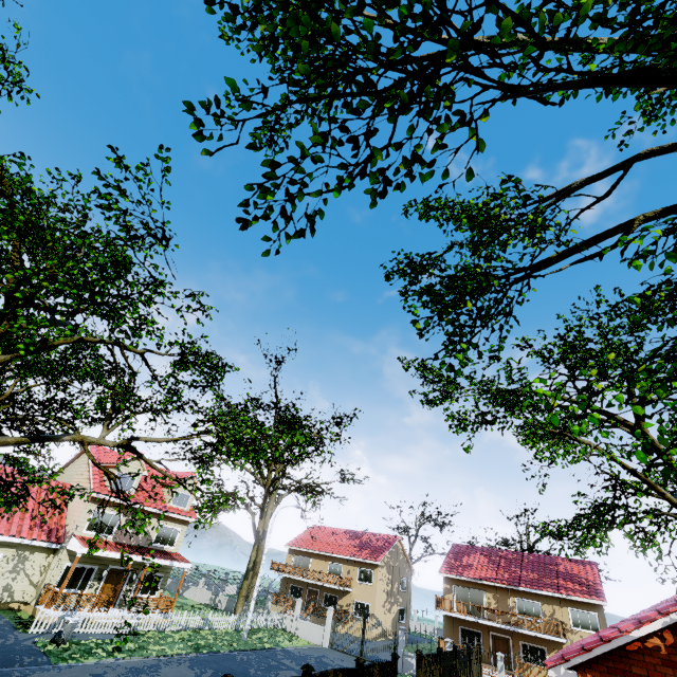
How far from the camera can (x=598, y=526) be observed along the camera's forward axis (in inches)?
1126

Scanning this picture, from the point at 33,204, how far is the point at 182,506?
2745 cm

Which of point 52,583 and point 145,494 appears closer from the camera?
point 52,583

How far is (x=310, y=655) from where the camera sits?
2352cm

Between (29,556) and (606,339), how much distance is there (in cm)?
4356

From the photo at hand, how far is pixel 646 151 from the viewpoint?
11.0 meters

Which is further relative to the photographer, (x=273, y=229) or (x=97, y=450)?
(x=97, y=450)

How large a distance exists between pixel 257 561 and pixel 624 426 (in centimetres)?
4346

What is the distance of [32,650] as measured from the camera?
47.6ft

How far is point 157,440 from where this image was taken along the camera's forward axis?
8062mm

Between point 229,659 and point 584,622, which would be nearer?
point 229,659

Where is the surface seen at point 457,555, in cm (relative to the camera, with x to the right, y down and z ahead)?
(1289, 2354, 3666)

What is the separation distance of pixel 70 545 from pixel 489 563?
36.0 m

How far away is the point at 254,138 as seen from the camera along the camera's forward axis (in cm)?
1404

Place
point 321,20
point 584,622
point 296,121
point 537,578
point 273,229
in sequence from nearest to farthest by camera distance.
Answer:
point 321,20 < point 273,229 < point 296,121 < point 584,622 < point 537,578

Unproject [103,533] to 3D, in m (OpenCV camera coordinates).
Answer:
(-15.51, 12.86, 22.31)

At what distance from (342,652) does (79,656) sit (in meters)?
19.3

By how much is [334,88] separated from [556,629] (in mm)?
40778

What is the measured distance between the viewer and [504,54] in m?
2.74

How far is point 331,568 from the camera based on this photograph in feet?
132

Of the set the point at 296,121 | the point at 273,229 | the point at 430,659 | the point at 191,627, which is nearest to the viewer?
the point at 273,229

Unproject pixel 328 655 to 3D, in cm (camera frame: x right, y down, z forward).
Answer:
(-73, 2297, 2455)

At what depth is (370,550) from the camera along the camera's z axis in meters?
39.8
